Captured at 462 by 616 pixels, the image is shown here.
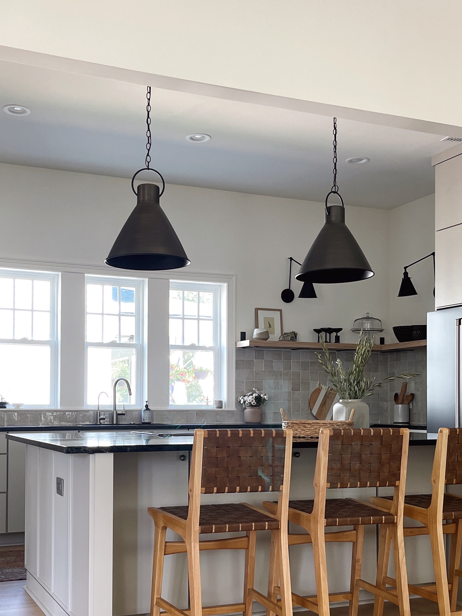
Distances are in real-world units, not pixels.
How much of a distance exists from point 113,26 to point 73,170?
12.3 feet

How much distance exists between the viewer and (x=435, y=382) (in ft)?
18.8

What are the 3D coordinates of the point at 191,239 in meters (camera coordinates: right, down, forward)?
(-0.36, -0.60, 6.81)

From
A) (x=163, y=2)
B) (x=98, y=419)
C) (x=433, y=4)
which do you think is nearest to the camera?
(x=163, y=2)

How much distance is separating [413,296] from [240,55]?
4.72 metres

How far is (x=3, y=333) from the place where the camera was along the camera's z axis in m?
6.14

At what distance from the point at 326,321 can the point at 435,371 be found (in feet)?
5.63

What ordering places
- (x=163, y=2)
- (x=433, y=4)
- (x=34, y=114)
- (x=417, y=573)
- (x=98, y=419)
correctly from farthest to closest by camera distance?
(x=98, y=419)
(x=34, y=114)
(x=417, y=573)
(x=433, y=4)
(x=163, y=2)

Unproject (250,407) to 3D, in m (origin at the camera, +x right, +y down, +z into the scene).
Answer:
(0.18, 0.90, 6.75)

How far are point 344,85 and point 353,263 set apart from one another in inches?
40.2

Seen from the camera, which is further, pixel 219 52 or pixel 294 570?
pixel 294 570

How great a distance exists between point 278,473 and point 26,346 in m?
3.80

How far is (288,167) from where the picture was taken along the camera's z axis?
6.30m

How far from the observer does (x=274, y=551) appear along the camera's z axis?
3302 mm

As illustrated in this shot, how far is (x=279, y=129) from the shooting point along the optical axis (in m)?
5.41

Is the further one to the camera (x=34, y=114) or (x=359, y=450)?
(x=34, y=114)

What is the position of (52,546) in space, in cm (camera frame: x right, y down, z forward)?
(-86, 114, 348)

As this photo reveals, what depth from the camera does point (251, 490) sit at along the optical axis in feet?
9.48

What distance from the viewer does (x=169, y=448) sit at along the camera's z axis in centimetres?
304

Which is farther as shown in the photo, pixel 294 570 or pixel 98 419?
pixel 98 419

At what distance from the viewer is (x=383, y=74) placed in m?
3.18

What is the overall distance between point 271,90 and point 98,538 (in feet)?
6.11

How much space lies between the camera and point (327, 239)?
394 centimetres
